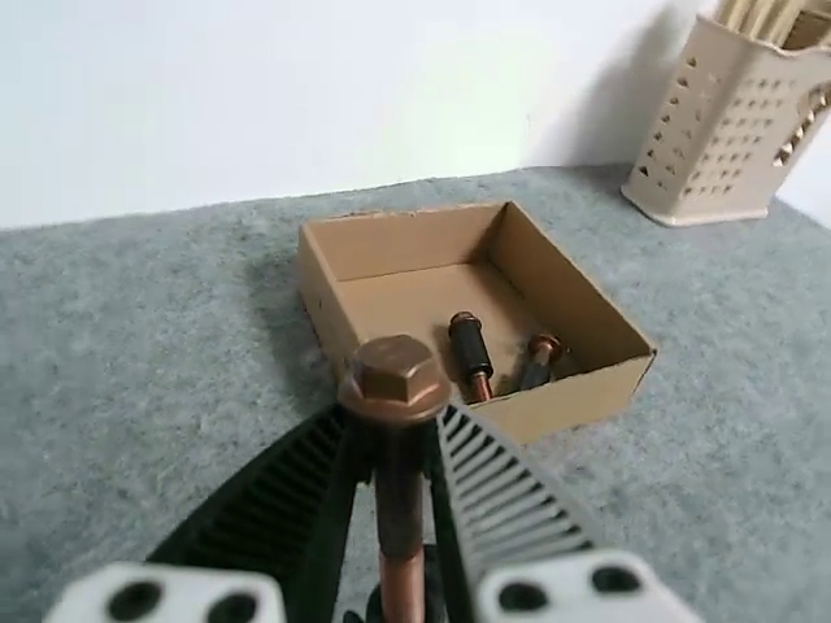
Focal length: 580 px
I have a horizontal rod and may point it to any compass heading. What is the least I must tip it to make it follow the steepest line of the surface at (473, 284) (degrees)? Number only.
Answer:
1
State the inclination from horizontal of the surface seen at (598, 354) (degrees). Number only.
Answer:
90
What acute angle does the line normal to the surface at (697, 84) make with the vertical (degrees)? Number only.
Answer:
90
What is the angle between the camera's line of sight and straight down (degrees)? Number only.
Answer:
49
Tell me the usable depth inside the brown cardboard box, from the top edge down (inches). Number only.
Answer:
2
